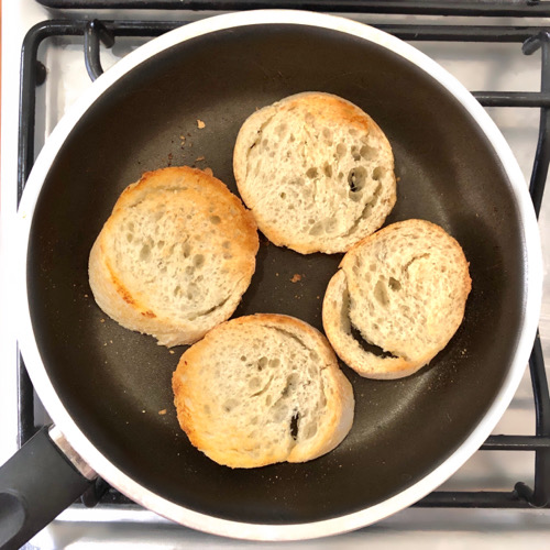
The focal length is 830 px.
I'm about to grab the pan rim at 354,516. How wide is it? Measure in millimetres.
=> 250mm
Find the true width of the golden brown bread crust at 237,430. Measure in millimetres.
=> 87mm
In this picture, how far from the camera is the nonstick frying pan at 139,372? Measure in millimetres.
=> 424mm
